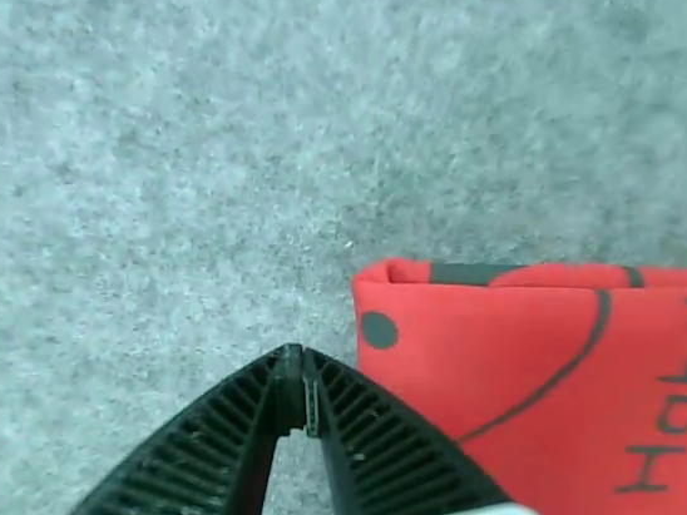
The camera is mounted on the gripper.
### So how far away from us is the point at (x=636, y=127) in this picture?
About 14.3 cm

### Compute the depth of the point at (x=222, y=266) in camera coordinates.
About 14.2 cm

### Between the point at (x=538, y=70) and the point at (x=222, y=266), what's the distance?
About 8.9 cm

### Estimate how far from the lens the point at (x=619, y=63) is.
About 13.9 cm

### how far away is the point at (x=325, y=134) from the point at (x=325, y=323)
About 4.8 cm

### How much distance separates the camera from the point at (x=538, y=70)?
About 13.8 cm

